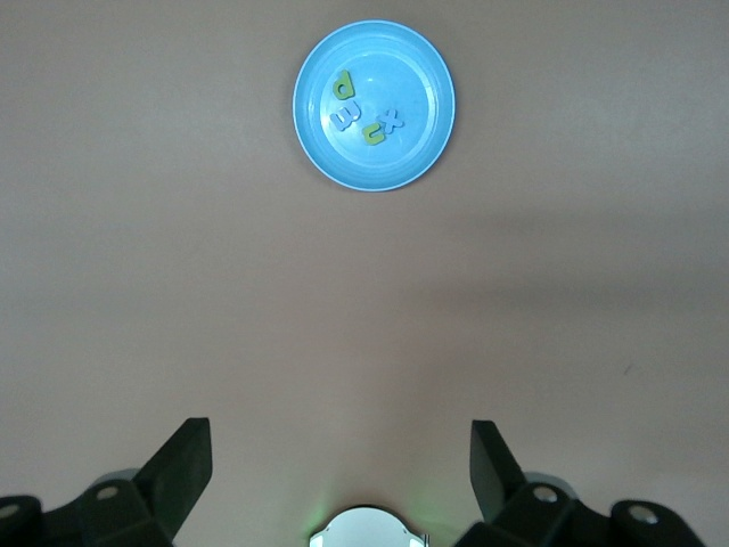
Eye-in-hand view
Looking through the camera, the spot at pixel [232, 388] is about 26.3in away.
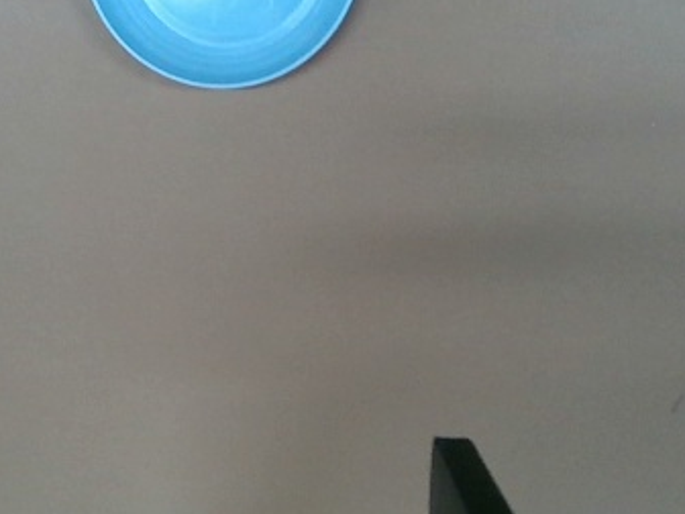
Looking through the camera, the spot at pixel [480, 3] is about 23.1in away.
